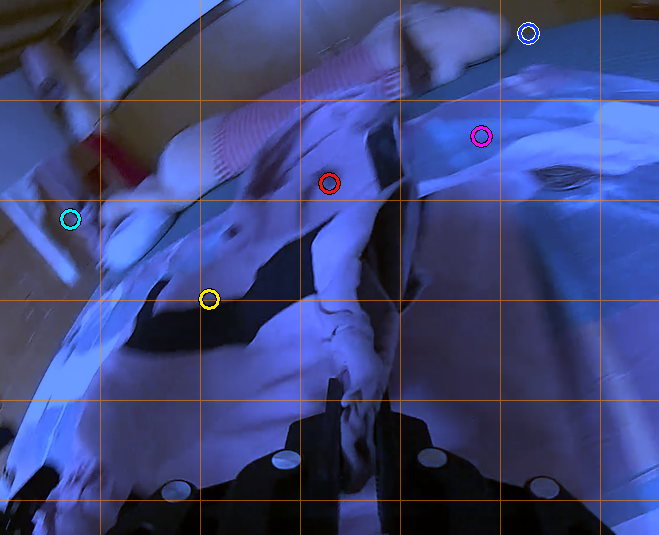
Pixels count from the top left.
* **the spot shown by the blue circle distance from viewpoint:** 78.0 cm
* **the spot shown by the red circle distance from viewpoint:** 37.5 cm
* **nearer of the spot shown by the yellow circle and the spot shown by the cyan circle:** the spot shown by the yellow circle
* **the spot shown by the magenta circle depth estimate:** 41.8 cm
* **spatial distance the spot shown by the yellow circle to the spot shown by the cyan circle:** 92.4 cm
